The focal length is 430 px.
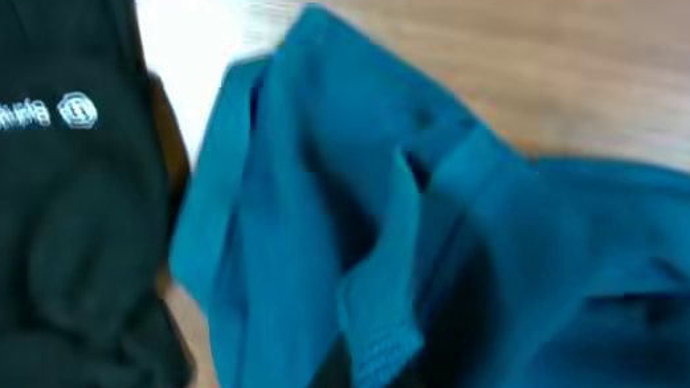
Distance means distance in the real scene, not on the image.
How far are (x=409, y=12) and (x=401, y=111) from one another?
0.07 m

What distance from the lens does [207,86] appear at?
0.29 metres

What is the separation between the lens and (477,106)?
0.28m

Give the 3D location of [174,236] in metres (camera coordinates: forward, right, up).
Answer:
(0.294, -0.114, -0.028)

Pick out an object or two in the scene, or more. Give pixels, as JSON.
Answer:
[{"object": "ribbed hem", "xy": [383, 338]}]

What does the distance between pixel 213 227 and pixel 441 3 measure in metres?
0.21

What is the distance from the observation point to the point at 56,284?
11.18 inches

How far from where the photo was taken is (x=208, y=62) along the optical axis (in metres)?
0.29

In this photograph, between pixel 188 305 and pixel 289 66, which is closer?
pixel 289 66

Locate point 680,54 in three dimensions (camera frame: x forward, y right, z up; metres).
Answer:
(0.271, 0.223, 0.093)

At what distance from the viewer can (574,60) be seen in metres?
0.28

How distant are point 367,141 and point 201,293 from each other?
153 millimetres

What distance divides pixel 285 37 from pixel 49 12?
0.14 m

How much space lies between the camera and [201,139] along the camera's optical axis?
29.1 cm

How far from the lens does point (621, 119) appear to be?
0.28 m

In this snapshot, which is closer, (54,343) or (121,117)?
(121,117)

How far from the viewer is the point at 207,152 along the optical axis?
0.29 meters
